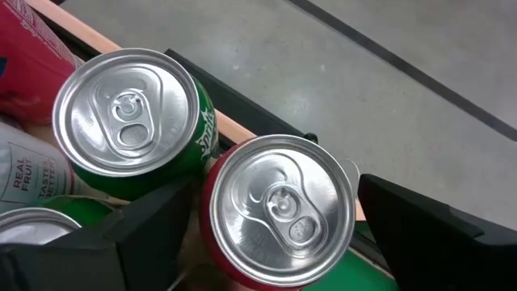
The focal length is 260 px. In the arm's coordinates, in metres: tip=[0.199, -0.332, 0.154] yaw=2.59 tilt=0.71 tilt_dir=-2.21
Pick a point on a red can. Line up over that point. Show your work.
Red can: at (38, 61)
Spot straight below the gripper: (282, 189)
Error right in the image: about -0.158 m
Error up in the image: about 0.092 m
Image right, in the arm's axes = (cos(yaw), sin(yaw)) = (cos(2.59), sin(2.59)) = (-0.852, 0.524)
Image up, in the arm's axes = (-sin(yaw), cos(yaw)) = (-0.524, -0.852)
Move = error right * image right + error up * image up = -0.158 * (-0.852, 0.524) + 0.092 * (-0.524, -0.852) = (0.086, -0.161) m
Goal = tip + move = (0.199, -0.332) + (0.086, -0.161) = (0.285, -0.493) m
Length of the move = sqrt(0.086^2 + (-0.161)^2) = 0.183 m
Already lined up (within 0.02 m)? 0.183 >= 0.02, so no
